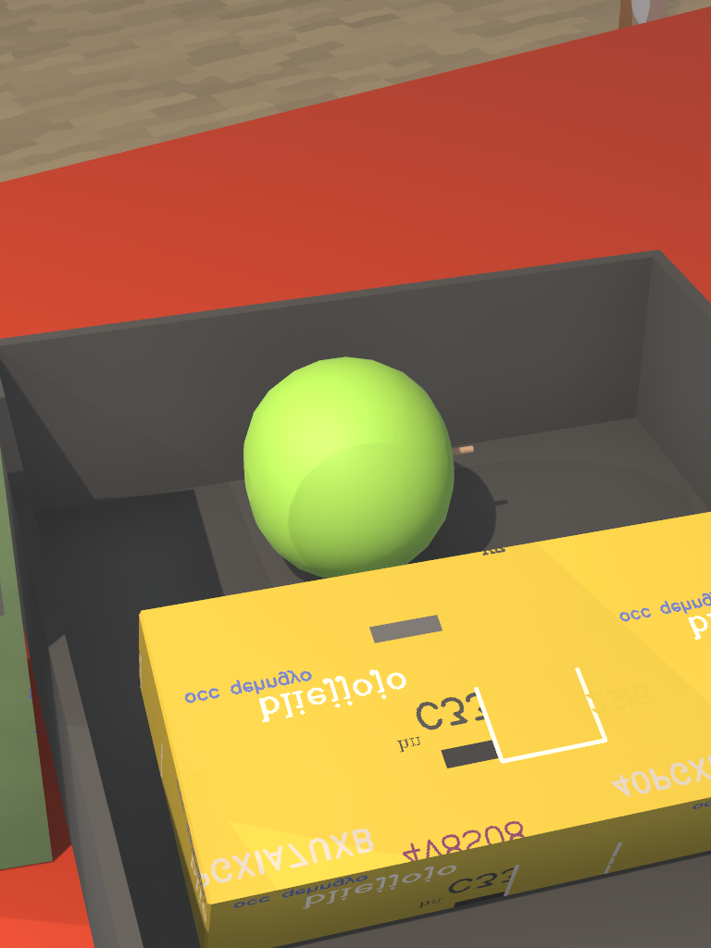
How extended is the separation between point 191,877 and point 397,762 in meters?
0.064

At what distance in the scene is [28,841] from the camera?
0.520 meters

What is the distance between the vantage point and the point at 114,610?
24.43 inches

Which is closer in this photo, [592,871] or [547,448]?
[592,871]

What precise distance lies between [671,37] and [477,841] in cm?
73.1

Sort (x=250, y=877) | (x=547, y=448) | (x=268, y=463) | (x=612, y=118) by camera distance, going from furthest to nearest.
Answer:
(x=612, y=118), (x=547, y=448), (x=268, y=463), (x=250, y=877)

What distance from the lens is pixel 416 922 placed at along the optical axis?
50.4 centimetres

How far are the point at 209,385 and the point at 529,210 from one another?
287 mm

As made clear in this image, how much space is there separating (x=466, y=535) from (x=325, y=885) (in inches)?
8.28

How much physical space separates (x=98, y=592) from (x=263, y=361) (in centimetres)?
10.5

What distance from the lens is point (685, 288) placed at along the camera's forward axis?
0.665 meters

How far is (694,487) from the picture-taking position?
2.235 ft

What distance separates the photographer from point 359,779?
48.7 centimetres

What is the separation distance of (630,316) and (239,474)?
16.3 centimetres

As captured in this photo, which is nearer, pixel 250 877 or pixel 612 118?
pixel 250 877

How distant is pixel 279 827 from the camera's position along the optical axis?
1.564ft

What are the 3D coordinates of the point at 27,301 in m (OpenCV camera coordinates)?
(-0.148, -0.078, 0.812)

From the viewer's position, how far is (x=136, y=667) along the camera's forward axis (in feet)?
1.952

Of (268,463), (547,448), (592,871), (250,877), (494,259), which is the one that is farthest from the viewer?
(494,259)

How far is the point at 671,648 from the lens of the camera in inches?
20.59

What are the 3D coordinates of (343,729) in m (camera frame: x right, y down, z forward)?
(-0.003, 0.071, 0.496)

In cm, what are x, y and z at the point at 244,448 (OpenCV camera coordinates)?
(-3.8, -0.9, 62.1)
